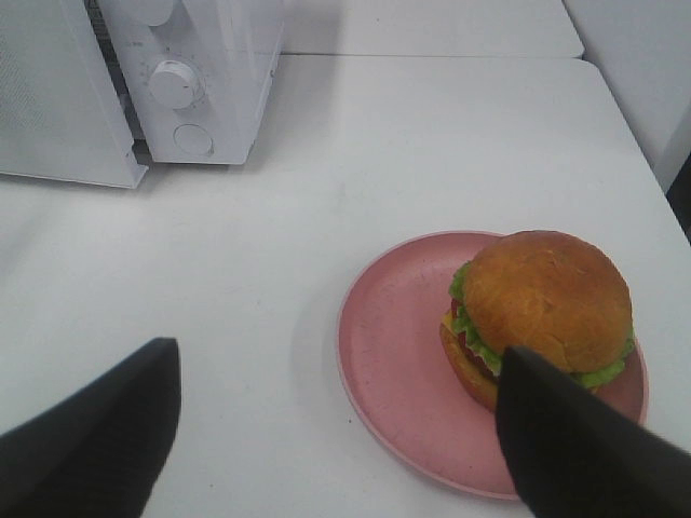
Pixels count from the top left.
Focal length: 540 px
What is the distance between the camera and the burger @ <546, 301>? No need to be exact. It's roughly 12 inches from the lens.
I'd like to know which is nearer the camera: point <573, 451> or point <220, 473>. I'd say point <573, 451>.
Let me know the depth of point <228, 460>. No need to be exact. It's about 14 inches away.
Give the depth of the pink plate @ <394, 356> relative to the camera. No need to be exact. Roughly 15 inches from the viewpoint.
